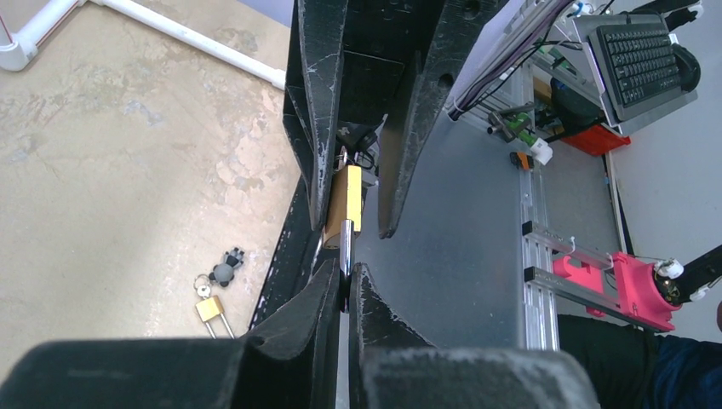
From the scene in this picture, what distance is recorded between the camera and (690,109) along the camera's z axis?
94.35 inches

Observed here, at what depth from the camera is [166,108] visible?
0.592 metres

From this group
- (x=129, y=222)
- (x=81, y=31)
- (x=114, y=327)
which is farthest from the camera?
(x=81, y=31)

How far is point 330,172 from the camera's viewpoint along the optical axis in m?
0.170

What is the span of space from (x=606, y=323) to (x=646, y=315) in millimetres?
83

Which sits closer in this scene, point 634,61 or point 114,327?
point 114,327

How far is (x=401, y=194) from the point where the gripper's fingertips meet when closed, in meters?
0.049

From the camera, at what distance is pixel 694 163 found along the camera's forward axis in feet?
7.515

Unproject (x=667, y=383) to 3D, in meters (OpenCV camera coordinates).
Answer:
(0.681, 0.396, 0.819)

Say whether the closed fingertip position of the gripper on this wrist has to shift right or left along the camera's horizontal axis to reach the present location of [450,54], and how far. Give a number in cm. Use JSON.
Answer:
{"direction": "right", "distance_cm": 4.7}

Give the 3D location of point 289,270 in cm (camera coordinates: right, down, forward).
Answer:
(-11.9, 9.7, 56.5)

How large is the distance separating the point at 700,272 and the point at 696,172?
2.040 m

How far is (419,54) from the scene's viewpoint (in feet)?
0.576

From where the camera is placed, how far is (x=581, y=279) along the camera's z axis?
85.3 cm

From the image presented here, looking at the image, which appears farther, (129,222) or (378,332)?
(129,222)

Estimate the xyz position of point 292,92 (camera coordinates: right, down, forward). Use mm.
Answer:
(-40, -62, 198)

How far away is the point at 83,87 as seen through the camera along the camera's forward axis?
54.8 cm

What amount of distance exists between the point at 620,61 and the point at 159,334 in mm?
768

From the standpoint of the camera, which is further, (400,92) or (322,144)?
(400,92)

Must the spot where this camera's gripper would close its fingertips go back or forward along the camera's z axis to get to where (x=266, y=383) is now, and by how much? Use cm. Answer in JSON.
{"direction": "back", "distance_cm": 10.0}

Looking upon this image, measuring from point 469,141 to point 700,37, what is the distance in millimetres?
2542

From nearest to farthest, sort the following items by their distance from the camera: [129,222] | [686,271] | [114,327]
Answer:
[114,327] → [129,222] → [686,271]

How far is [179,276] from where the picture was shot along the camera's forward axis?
0.499 metres

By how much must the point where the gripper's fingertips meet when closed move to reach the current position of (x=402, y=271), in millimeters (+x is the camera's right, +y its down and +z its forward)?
(71, 89, 502)

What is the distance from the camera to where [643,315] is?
0.832 m

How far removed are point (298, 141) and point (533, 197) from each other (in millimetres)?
826

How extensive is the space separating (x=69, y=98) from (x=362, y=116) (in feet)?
1.783
